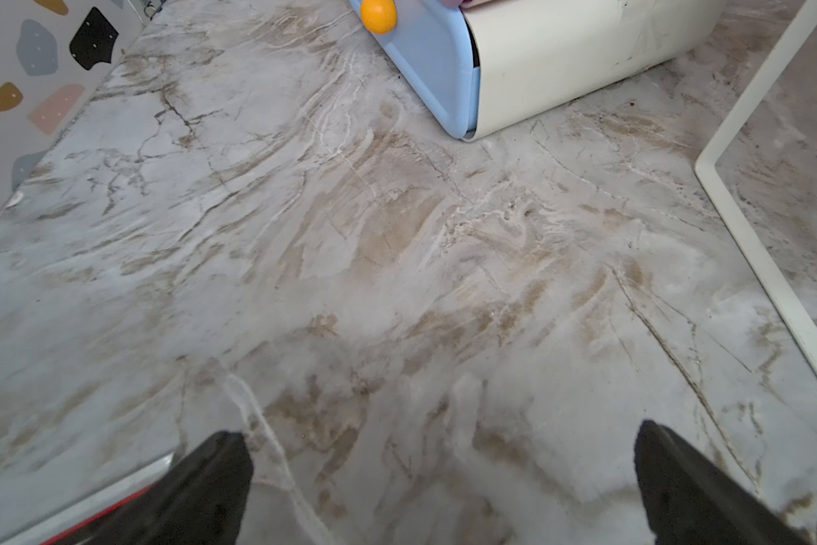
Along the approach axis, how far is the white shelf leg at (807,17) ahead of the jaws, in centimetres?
Something like 12.4 cm.
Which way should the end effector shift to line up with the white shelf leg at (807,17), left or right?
My answer: right.
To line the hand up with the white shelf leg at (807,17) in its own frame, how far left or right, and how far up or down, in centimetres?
Move the gripper 15.3 cm to the right and 8.2 cm up.
